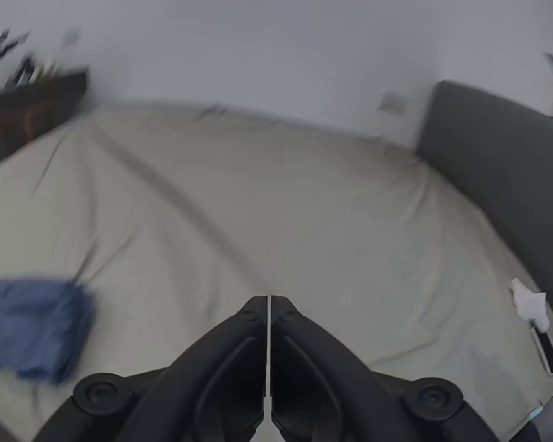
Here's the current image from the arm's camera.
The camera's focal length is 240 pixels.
[request] How much distance separates the camera from the spot at (283,234)? Reply in plain English.
[reply] It's roughly 506 mm from the lens.
[request] Is it the spot at (124,127) or the spot at (406,303) that's farther from the camera? Reply in plain English.
[reply] The spot at (124,127), it's more distant.
[request] How far back is the spot at (165,34) relative to the spot at (151,353), as seen by the camera? Reply in plain English.
[reply] It's 700 mm deeper.
[request] If you measured straight from the spot at (283,234) to the spot at (151,353) with a ruler, what would you get? Reply in plain English.
[reply] About 340 mm apart.
[request] So how far away from us is the spot at (366,117) in this picture? Reply in plain English.
[reply] That's 1282 mm.
[request] What is the depth value of the spot at (306,130)? Reply in plain English.
[reply] Depth: 1186 mm.
